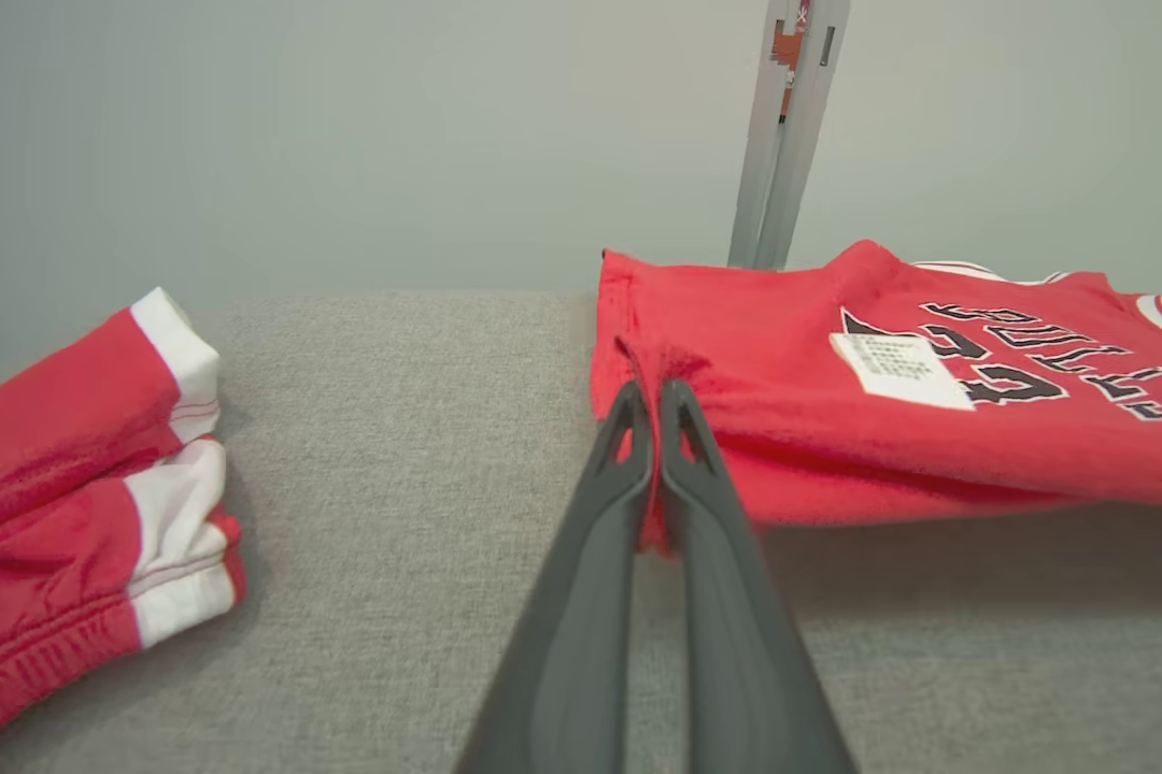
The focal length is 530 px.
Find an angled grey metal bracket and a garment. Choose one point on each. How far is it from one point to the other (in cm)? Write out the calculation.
Angled grey metal bracket: at (780, 152), depth ~ 57.6 cm
Garment: at (96, 565), depth ~ 12.4 cm
Gap across the image ~ 40.8 cm
Depth gap = 57.6 - 12.4 = 45.2 cm
Distance = sqrt(gap across the image**2 + depth gap**2) = sqrt(40.8**2 + 45.2**2) = 60.9 cm
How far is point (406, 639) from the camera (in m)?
0.147
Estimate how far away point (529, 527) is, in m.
0.178
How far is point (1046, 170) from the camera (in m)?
0.611
